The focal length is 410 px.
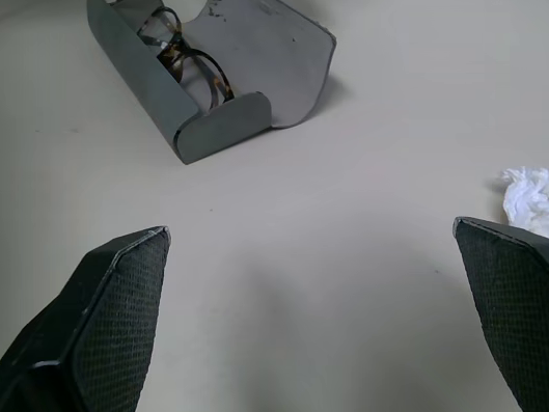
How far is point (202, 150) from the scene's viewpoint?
0.23 metres

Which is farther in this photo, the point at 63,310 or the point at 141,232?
the point at 141,232

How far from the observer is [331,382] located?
15.0 cm

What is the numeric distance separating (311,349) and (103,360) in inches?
4.29

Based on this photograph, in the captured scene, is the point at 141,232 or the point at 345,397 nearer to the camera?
the point at 141,232

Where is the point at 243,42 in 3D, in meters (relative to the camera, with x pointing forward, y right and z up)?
(0.286, -0.021, 0.114)

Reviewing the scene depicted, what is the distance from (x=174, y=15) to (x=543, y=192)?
27.1cm

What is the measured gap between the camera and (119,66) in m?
0.27

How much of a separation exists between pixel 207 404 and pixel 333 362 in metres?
0.05

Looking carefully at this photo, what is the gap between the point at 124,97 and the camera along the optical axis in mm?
270

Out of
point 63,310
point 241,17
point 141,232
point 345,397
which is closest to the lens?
point 63,310

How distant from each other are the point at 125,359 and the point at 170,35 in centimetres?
25.7

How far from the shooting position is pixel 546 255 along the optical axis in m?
0.07

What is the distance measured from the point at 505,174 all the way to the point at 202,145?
0.16m

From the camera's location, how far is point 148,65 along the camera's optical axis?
23.6 cm

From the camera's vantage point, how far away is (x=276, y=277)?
0.590 ft

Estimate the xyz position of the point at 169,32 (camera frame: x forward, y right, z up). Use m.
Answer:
(0.284, -0.072, 0.120)

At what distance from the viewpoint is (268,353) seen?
6.21 inches

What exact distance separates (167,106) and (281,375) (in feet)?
0.49

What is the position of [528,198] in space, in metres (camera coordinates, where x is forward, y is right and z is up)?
(0.201, 0.124, 0.004)

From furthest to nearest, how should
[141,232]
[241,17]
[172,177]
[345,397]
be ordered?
[241,17] → [172,177] → [345,397] → [141,232]

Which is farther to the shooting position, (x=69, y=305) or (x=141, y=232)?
(x=141, y=232)

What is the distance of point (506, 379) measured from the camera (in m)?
0.08
